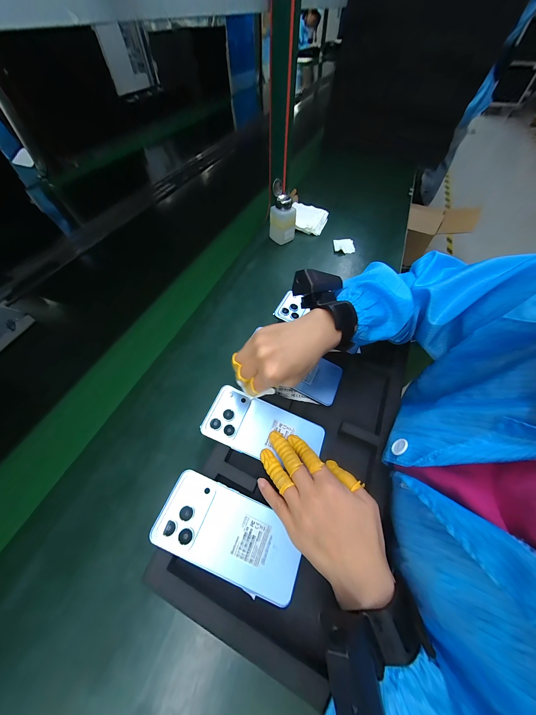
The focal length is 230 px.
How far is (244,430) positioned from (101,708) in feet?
0.904

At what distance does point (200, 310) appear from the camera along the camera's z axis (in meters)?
0.480

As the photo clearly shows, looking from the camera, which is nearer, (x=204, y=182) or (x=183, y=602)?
(x=183, y=602)

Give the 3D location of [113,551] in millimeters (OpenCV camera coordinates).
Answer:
(-186, 234, 277)

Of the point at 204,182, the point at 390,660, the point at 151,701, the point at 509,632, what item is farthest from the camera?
the point at 204,182

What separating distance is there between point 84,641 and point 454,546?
36.8 centimetres

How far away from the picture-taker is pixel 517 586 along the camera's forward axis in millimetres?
140

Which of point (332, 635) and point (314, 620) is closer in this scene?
point (332, 635)

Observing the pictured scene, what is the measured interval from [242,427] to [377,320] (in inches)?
8.89

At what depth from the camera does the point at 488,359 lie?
0.231 metres

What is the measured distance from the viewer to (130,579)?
261mm

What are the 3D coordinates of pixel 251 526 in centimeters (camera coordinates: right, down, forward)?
(-1.9, 19.4, 26.5)

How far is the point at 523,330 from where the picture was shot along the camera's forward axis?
195 mm

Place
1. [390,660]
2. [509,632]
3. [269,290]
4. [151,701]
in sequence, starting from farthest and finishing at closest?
1. [269,290]
2. [151,701]
3. [390,660]
4. [509,632]

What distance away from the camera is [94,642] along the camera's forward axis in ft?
0.771

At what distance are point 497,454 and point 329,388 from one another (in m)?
0.207

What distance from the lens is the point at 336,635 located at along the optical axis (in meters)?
0.161

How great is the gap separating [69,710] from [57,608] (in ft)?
0.263

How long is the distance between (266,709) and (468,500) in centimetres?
27.4

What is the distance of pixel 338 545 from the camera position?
0.697 ft

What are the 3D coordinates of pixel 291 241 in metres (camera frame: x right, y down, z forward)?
(0.063, -0.310, 0.615)

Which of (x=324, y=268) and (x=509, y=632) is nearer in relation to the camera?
(x=509, y=632)

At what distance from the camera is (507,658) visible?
0.461 feet
